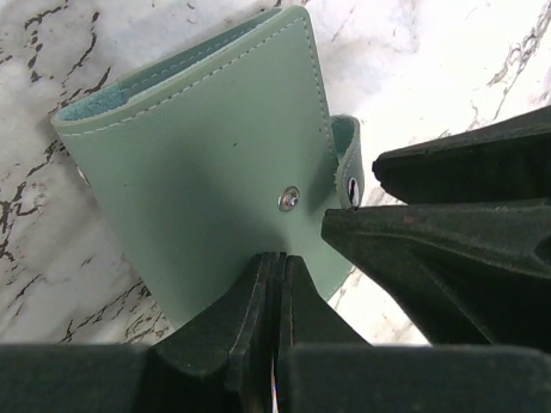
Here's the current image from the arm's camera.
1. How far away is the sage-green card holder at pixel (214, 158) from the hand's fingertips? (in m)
Looks like 0.044 metres.
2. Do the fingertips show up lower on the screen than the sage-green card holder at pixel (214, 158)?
Yes.
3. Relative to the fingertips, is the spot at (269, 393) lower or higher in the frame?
The spot at (269, 393) is lower in the frame.
